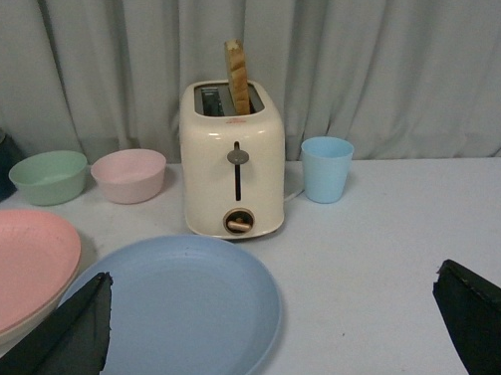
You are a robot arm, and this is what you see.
Operator: Determine the lateral and vertical displacement of the end effector required to align it with the blue plate @ (179, 315) in the end effector's frame.
Robot: 58 millimeters left / 259 millimeters down
Operator: How far does the hand need to go straight ahead to be even with the blue plate @ (179, 315)?
Robot: 218 millimeters
